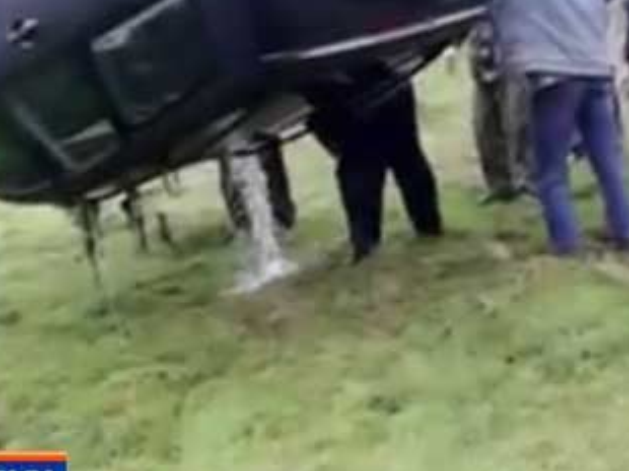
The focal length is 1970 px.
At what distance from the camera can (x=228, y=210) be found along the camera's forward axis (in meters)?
8.36

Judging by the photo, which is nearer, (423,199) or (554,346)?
(554,346)

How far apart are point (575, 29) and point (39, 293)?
8.10ft

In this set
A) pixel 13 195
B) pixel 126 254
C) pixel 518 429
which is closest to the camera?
pixel 518 429

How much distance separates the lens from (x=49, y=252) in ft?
28.7

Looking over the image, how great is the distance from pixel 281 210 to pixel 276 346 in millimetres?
1740

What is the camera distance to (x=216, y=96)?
18.6ft

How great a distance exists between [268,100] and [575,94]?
4.55 feet

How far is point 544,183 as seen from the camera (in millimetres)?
6834

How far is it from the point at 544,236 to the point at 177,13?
237cm

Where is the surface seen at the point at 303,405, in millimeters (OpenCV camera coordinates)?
(-32, 493, 5753)

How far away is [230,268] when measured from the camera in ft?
25.1

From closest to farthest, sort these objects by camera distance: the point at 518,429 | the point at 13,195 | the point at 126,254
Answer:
1. the point at 518,429
2. the point at 13,195
3. the point at 126,254

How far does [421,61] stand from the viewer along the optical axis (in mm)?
6414

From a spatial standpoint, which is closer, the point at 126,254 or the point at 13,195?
the point at 13,195

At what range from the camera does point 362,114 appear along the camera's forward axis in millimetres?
6931

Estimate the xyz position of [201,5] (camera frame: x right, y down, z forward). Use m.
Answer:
(-0.31, -0.63, 5.40)

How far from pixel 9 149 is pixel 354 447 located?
1.69 metres

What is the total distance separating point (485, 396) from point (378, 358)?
0.53 metres

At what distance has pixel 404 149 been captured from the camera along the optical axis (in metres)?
7.29

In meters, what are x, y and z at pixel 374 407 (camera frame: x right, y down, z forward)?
(0.17, 0.49, 5.65)

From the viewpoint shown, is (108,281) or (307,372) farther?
(108,281)

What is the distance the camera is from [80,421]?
5957 millimetres
